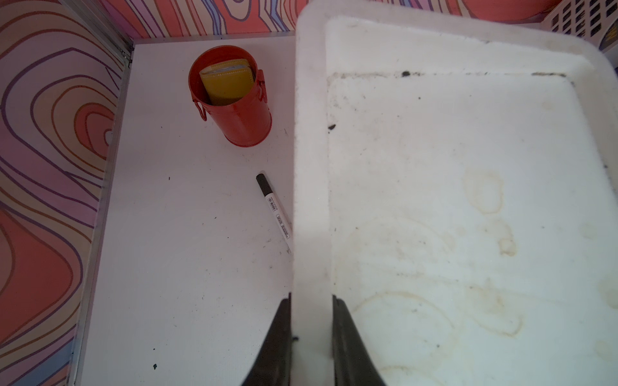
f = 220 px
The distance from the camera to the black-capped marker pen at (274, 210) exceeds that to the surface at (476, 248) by 23 cm.
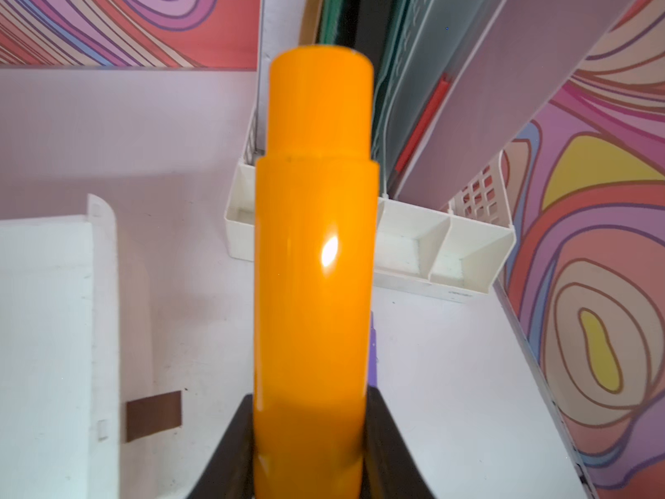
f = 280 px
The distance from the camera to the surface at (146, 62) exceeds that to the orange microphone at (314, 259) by 34 cm.
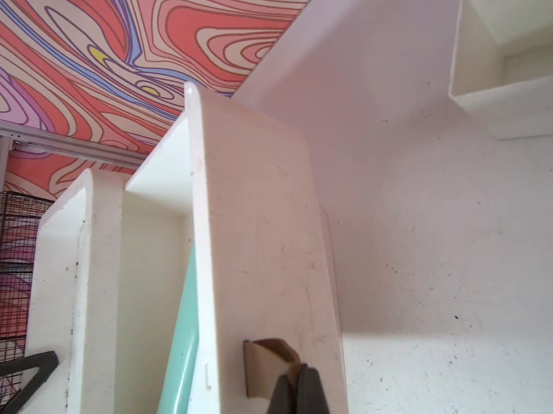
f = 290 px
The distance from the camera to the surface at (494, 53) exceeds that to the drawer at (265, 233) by 8 cm.
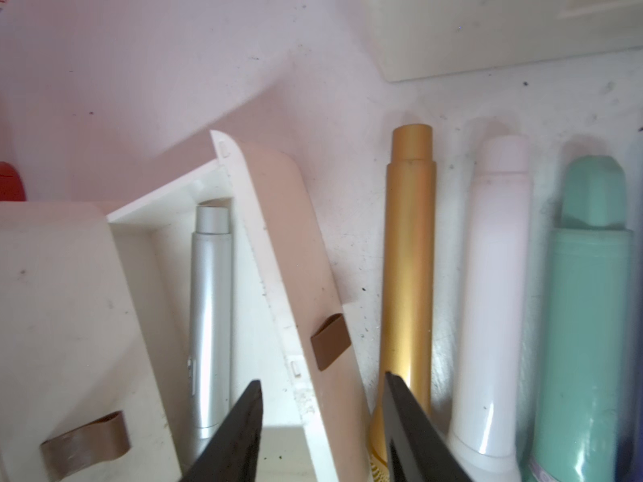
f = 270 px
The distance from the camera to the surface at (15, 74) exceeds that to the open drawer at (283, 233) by 17 cm.
